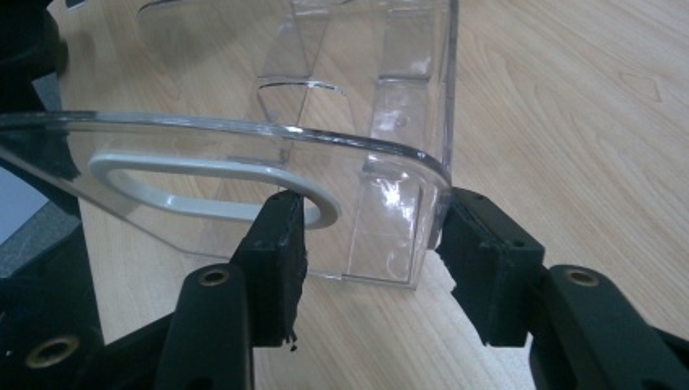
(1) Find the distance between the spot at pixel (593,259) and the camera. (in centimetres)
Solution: 19.3cm.
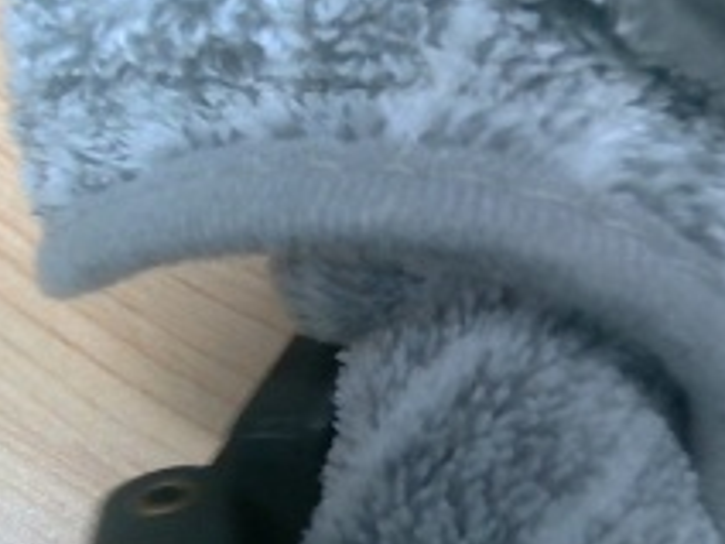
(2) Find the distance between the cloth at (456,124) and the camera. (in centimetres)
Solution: 7.2cm.
